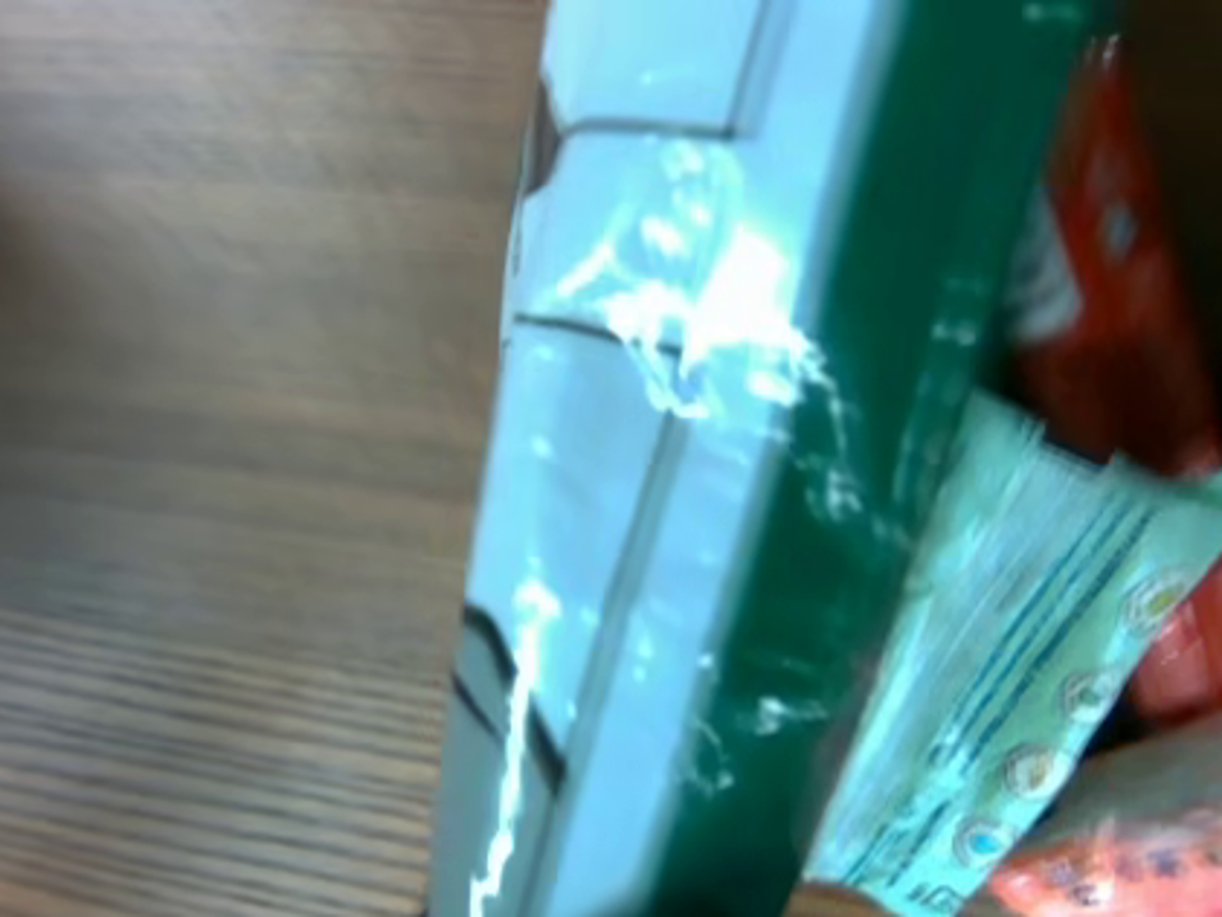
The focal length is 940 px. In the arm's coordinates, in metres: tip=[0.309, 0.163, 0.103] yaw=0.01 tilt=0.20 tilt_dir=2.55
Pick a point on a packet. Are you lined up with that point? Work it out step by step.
Packet: at (1179, 889)
Where the gripper would land: (685, 524)
Error right in the image ≈ 0.087 m
Error up in the image ≈ -0.042 m
Image right, in the arm's axes = (cos(yaw), sin(yaw)) = (cos(0.01), sin(0.01)) = (1.000, 0.010)
Image up, in the arm's axes = (-sin(yaw), cos(yaw)) = (-0.010, 1.000)
Move = error right · image right + error up · image up = 0.087 · (1.000, 0.010) + (-0.042) · (-0.010, 1.000) = (0.087, -0.041) m
New position = tip + move = (0.309, 0.163) + (0.087, -0.041) = (0.396, 0.122) m
Length of the move = √(0.087² + (-0.041)²) = 0.096 m
Lined up (within 0.02 m)? 0.096 ≥ 0.02, so no
